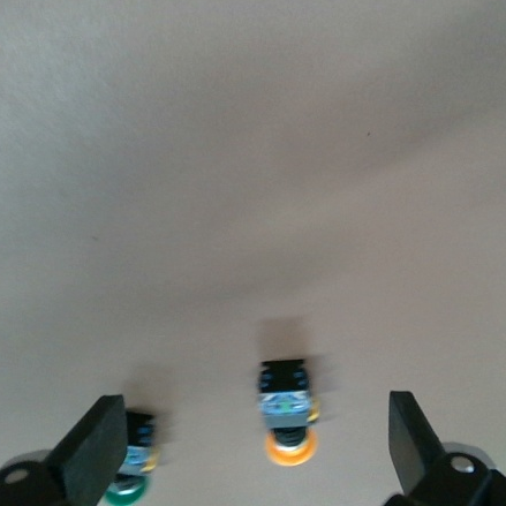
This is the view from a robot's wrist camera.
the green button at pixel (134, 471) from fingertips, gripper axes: left 112 mm, then down 142 mm, then forward 175 mm
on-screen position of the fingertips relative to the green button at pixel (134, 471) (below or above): above
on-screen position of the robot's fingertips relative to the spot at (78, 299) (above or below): below
